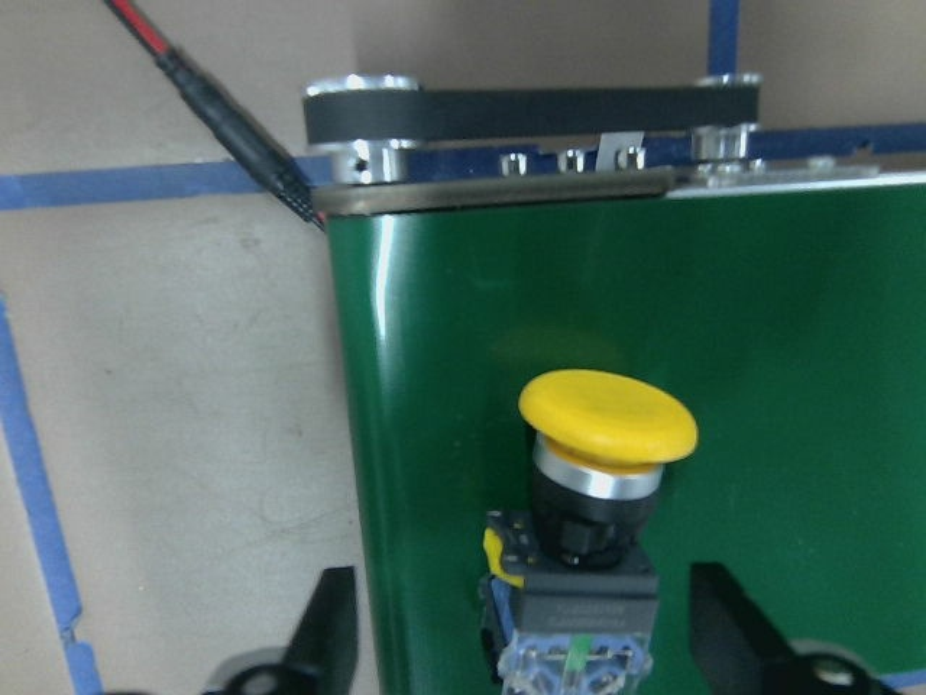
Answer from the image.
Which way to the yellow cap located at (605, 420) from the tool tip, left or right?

right

